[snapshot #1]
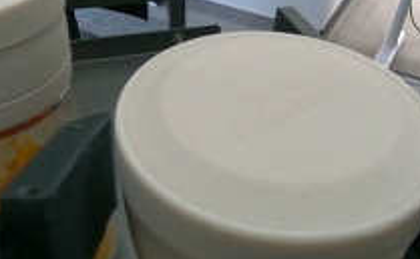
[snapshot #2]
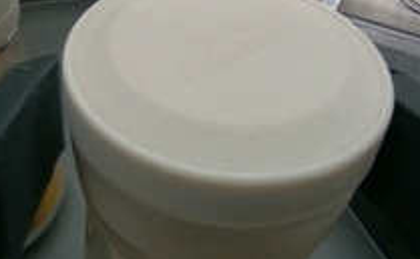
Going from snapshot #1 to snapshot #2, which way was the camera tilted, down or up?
down

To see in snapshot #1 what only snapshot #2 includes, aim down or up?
down

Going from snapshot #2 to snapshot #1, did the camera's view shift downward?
no

